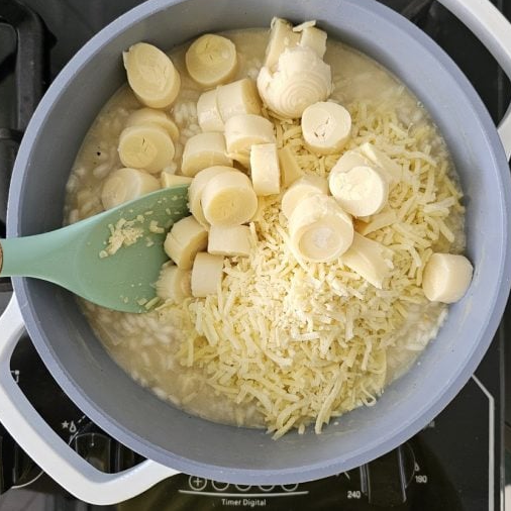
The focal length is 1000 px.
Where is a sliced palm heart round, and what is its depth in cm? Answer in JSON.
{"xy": [295, 82], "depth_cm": 50.9}
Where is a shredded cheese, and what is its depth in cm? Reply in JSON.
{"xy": [325, 306], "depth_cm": 50.9}
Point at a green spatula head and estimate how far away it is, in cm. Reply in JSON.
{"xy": [105, 252], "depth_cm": 51.3}
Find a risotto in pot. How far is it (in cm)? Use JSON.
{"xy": [277, 224], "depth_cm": 52.4}
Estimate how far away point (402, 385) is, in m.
0.539
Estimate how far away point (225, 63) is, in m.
0.537
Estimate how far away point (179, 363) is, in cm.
54.3
